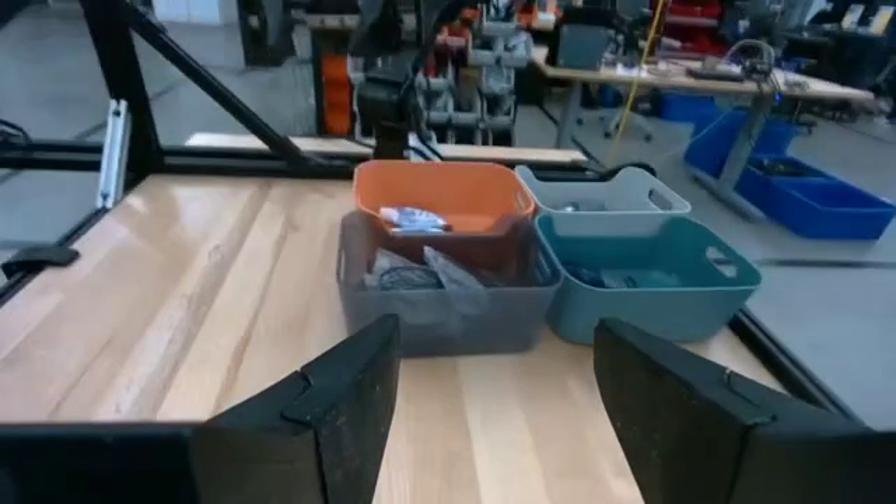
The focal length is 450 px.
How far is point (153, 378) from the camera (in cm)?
36.3
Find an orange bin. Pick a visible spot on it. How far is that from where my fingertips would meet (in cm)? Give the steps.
Where the fingertips would meet: pixel (494, 331), depth ≈ 10.9 cm
Orange bin: pixel (473, 193), depth ≈ 61.8 cm
Ahead = object depth − fingertip depth = 61.8 − 10.9 = 50.9 cm
Right of the fingertips ≈ 2.1 cm
Down from the fingertips ≈ -10.0 cm
Straight-line distance = √(ahead² + right² + down²) = √(50.9² + 2.1² + (-10.0)²) = 51.9 cm
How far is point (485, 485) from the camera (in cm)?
31.3
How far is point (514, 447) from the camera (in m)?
0.34
